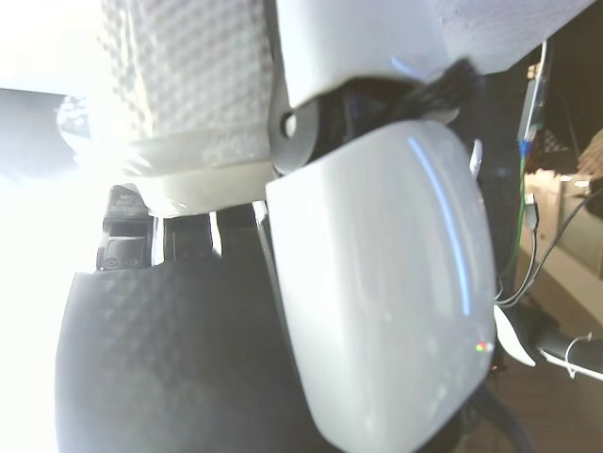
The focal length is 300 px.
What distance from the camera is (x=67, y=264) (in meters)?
0.422

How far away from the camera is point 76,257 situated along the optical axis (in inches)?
17.00

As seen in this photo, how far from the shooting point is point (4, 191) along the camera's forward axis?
1.187 feet

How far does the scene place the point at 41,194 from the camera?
0.399m
